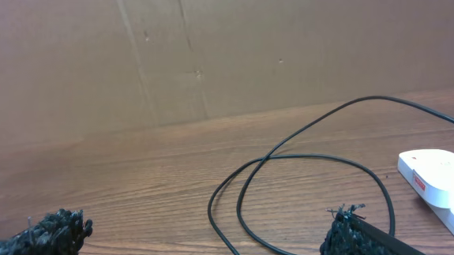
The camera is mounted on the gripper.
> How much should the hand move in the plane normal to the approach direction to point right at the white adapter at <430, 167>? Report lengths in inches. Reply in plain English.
To center the white adapter at <430, 167> on the tool axis, the gripper moves 9.9 in right and 3.5 in down.
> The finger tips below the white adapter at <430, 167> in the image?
Yes.
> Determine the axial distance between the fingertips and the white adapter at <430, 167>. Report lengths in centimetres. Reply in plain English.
The fingertips would come level with the white adapter at <430, 167> after a forward move of 17.5 cm.
